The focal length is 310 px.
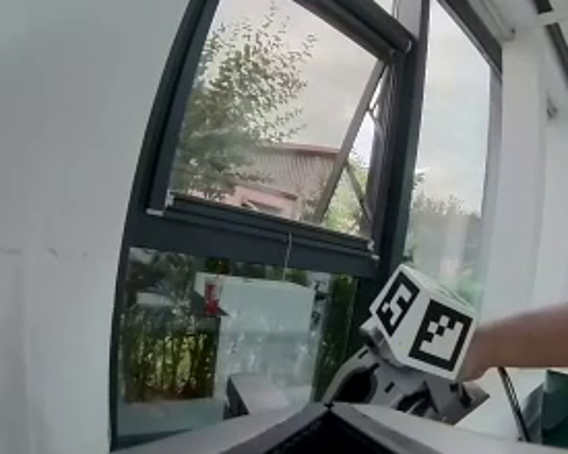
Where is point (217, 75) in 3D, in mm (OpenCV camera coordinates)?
(-175, -391, 773)

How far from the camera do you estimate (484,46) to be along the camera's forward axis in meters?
1.51

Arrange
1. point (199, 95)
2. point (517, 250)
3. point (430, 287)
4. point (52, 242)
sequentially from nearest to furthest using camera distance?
point (430, 287), point (52, 242), point (199, 95), point (517, 250)

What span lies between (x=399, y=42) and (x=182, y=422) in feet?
4.75

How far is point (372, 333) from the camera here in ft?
0.92

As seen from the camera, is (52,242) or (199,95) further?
(199,95)

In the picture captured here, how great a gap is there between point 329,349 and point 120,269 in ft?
2.56

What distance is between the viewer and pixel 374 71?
3.461ft

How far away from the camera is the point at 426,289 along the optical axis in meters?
0.23

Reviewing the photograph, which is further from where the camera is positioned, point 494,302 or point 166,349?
point 494,302

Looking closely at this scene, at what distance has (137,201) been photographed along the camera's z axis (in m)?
0.59

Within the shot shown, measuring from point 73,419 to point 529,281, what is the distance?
1724 millimetres

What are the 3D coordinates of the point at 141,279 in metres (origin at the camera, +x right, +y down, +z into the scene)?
(-0.363, 0.128, 0.761)

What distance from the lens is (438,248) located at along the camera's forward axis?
4.714ft

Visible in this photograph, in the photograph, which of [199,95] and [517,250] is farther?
[517,250]

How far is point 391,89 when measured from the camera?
1031mm

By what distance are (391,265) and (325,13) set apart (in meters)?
0.85

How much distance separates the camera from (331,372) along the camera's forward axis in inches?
41.86

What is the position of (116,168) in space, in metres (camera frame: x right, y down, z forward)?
(-0.198, -0.071, 0.354)

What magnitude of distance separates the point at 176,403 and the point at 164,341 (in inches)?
7.99

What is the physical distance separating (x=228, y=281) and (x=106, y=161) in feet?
1.91

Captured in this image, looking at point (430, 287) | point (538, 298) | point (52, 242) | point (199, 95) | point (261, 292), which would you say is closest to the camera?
point (430, 287)

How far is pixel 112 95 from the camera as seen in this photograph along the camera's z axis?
348mm
